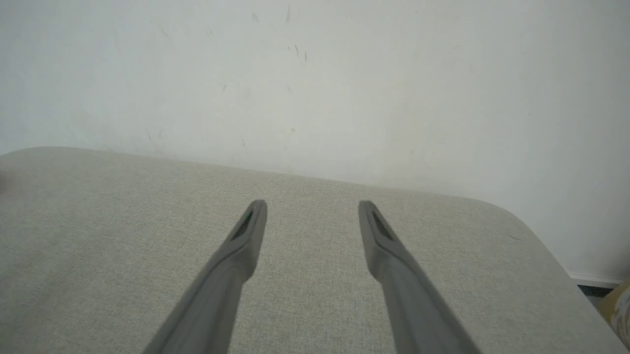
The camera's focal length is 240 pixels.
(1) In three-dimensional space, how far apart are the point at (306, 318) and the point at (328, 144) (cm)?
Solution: I get 39.3 centimeters.
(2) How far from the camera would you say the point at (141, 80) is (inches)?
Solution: Approximately 21.7 inches.
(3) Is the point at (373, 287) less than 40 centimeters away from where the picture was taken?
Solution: yes
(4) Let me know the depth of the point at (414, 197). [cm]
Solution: Maybe 42.1 centimeters.
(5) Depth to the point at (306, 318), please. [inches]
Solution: About 8.6 inches from the camera.
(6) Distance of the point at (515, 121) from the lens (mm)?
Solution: 462 millimeters, roughly.
